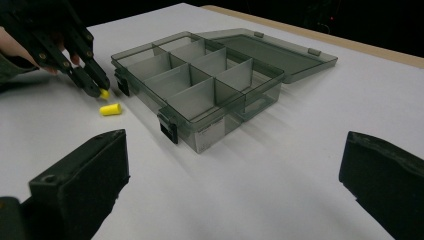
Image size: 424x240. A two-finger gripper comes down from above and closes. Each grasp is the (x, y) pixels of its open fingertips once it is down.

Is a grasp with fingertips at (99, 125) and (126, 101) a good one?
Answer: No

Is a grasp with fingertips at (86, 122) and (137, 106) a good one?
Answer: No

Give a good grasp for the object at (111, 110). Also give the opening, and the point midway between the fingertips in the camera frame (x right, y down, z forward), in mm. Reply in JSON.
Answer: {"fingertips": [[107, 126], [109, 103]], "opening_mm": 48, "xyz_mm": [-127, -7, 266]}

